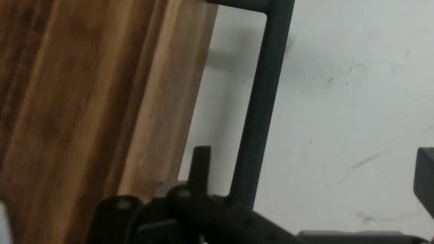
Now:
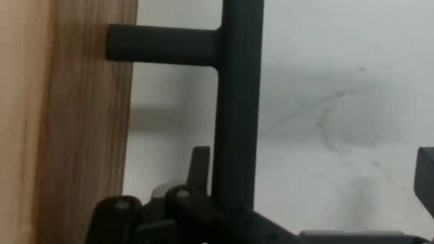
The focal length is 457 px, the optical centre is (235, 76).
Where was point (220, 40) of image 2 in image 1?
moved
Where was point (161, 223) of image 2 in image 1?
on the gripper
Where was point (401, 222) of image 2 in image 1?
out of view
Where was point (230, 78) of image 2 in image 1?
moved
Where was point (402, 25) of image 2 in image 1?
out of view
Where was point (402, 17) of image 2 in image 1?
out of view
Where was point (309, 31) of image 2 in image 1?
out of view
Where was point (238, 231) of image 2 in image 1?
on the gripper
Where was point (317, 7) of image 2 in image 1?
out of view
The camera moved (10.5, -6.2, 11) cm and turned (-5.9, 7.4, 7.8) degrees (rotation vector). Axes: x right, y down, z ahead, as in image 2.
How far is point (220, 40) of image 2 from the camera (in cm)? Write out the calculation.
In image 1: it moved, so can't triangulate
Depth by eye ≈ 14.1 cm
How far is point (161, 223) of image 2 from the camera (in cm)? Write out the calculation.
In image 1: it moves with the camera, so can't triangulate
Depth by eye ≈ 11.9 cm
